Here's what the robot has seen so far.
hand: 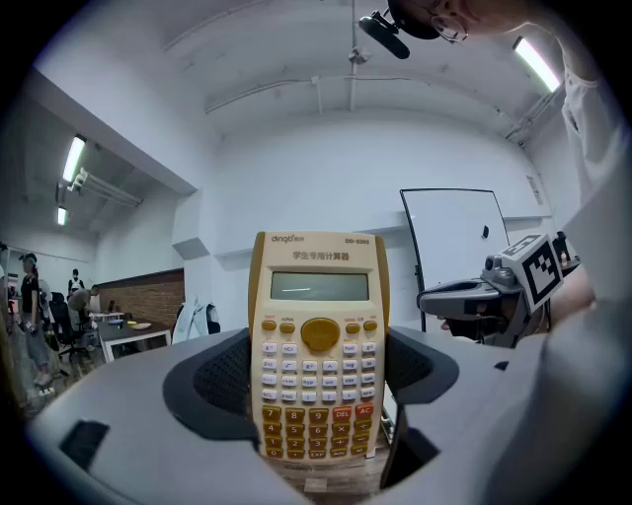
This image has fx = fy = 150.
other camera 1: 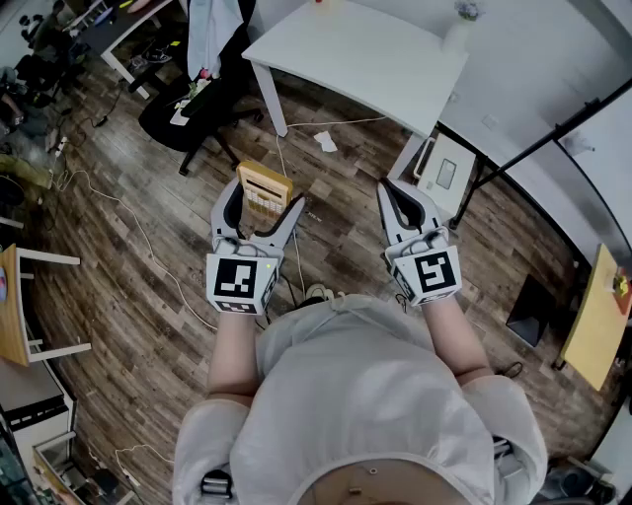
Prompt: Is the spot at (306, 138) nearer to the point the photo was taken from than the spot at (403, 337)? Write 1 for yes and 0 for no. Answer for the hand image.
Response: 0

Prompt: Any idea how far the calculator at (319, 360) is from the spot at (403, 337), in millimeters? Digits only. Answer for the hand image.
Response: 43

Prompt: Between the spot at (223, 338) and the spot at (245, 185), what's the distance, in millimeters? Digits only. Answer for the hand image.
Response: 1641

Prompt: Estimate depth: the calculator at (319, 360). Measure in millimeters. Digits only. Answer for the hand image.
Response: 64

